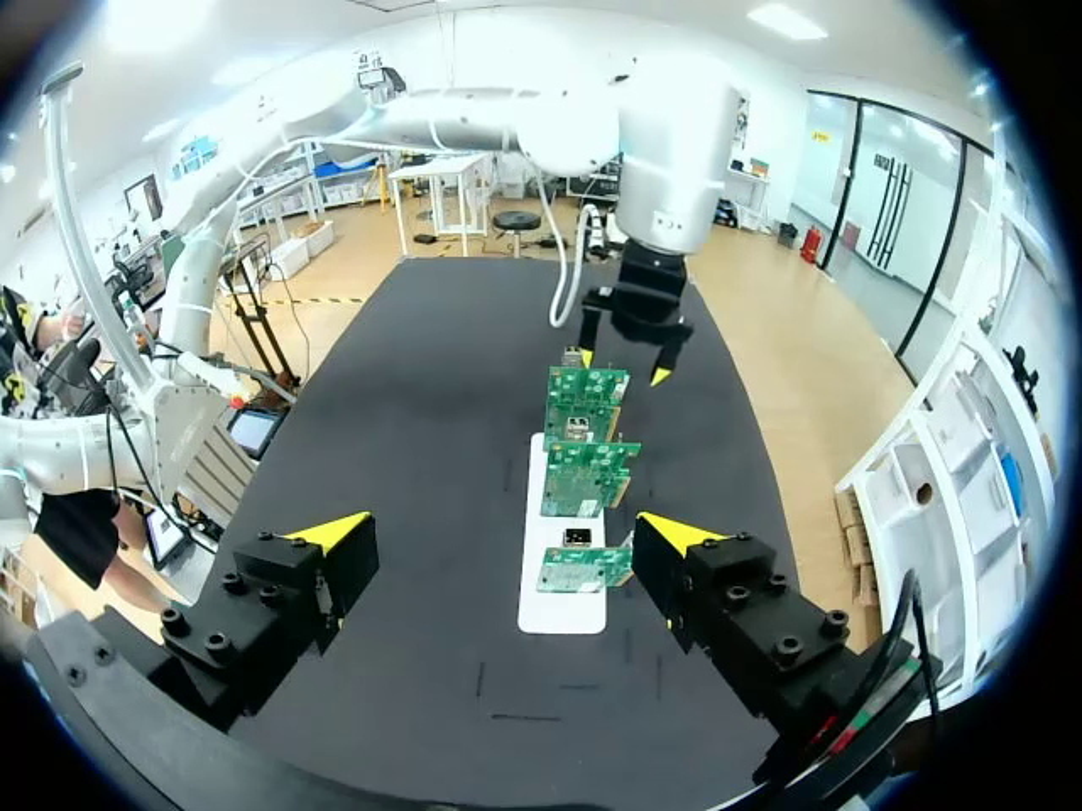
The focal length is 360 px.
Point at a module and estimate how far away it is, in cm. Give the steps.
Pixel: (587, 477)
Edges: (547, 478), (630, 480)
Span in pixels = √((630 − 547)² + (480 − 478)²) = 83 px
Physical span ≈ 6.7 cm
Depth = focal length × physical span / span in pixels = 360 × 6.7 / 83 = 29.1 cm
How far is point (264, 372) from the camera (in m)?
1.608
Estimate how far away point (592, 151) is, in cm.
26.5
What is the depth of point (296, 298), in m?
2.256
